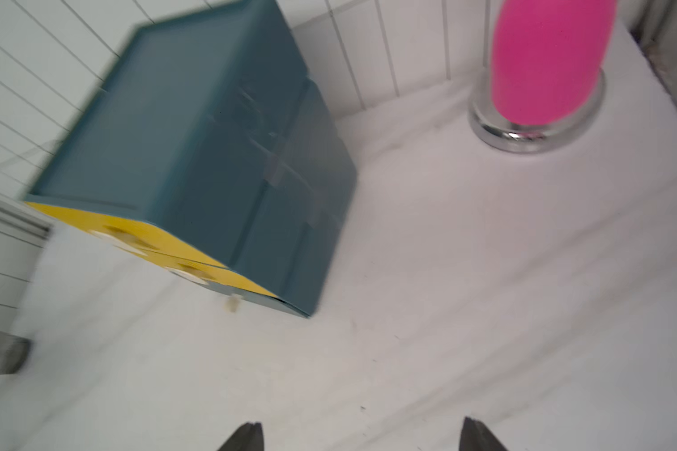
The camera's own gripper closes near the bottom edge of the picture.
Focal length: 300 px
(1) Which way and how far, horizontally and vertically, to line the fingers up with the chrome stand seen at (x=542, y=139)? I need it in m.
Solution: 0.211 m right, then 0.057 m up
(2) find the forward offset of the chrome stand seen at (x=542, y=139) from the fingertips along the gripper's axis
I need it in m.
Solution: 0.318 m
